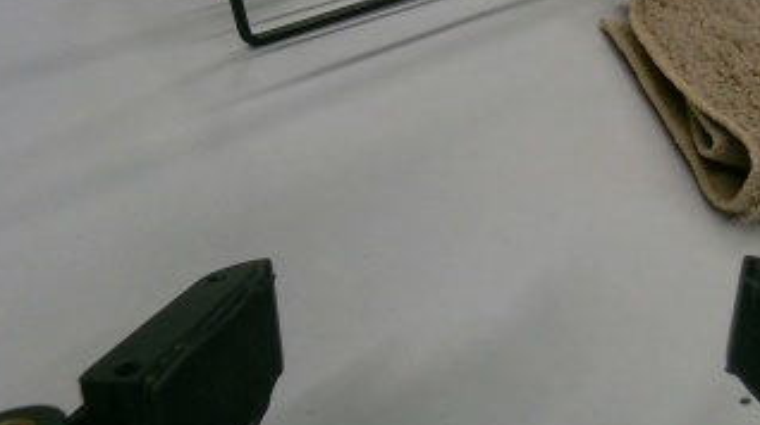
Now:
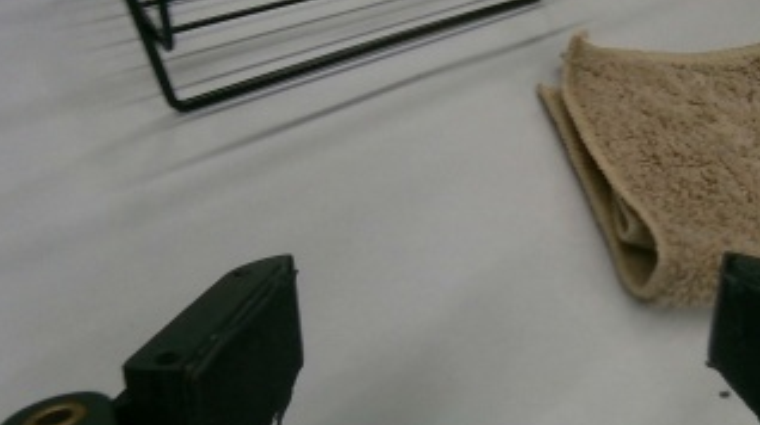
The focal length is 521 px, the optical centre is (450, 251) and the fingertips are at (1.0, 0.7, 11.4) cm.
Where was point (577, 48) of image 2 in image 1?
out of view
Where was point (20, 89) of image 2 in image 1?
[99, 27]
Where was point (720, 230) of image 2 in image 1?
out of view
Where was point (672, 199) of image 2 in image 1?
[756, 115]
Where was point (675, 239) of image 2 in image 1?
out of view
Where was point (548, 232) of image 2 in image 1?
[625, 154]
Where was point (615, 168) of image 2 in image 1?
[693, 87]
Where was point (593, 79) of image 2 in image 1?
[660, 9]
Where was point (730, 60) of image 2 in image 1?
out of view
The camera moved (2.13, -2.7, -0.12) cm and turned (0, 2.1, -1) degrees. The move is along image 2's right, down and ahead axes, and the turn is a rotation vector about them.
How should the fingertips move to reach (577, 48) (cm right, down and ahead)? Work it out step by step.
Match in image 1: out of view, so can't triangulate
Depth by eye ≈ 22.2 cm
Right of the camera = (x - centre x) × depth / focal length = (577 - 450) × 22.2 / 521 = 5.4 cm
Down from the camera = (y - centre y) × depth / focal length = (48 - 251) × 22.2 / 521 = -8.6 cm
From the fingertips = (right, down, depth) - fingertips = (5.4, -8.6, 22.2) - (1.0, 0.7, 11.4) = (4.4, -9.3, 10.8) cm
If I closed now, would that point be between the fingertips? no
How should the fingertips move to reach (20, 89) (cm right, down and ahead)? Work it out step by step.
Match in image 1: (99, 27)
Lens distortion: small
Corrected for the turn = (99, 27) rotated by (0, -2.1, 1) degrees = (75, 15)
Parallax in y = 15 - 89 = -74 px
Pixels from centre = 15 - 251 = -236 px
Depth = (focal length × move down - pixels from centre × move ahead) / parallax = (521 × (-2.7) - (-236) × (-0.12)) / (-74) = (-1406.7 - 28.32) / (-74) = -1435.02 / (-74) = 19.4 cm
Right of the camera ≈ -16.2 cm
Down from the camera ≈ -6.1 cm
From the fingertips = (right, down, depth) - fingertips = (-16.2, -6.1, 19.4) - (1.0, 0.7, 11.4) = (-17.2, -6.8, 8.0) cm
If I closed now, would that point be between the fingertips? no
